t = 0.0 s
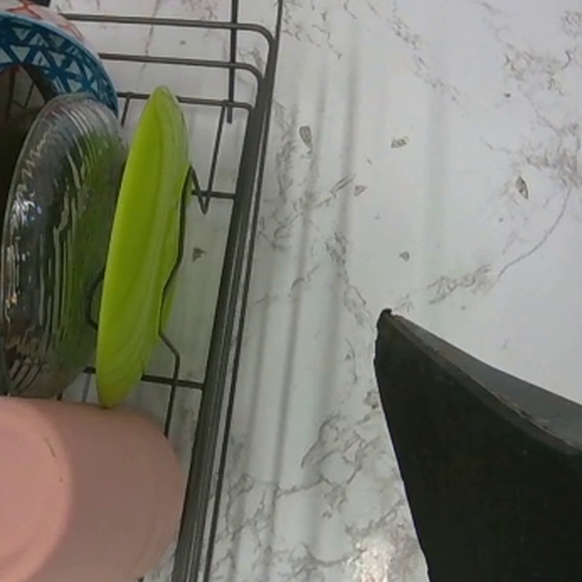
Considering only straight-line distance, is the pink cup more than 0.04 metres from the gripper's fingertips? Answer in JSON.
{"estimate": true}
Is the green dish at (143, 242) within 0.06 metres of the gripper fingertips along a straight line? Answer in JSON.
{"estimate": false}
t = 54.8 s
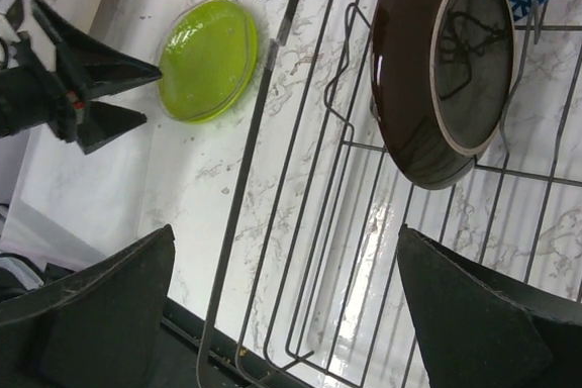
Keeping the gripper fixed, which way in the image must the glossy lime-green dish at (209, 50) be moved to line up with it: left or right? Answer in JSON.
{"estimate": "right"}
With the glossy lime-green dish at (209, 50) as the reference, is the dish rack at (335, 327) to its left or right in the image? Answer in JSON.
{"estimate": "right"}
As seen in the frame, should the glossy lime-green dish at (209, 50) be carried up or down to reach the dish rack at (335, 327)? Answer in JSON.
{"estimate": "down"}
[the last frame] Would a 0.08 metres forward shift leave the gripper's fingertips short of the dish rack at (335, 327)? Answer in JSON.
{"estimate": false}
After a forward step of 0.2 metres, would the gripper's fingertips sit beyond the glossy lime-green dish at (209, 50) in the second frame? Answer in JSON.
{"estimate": false}
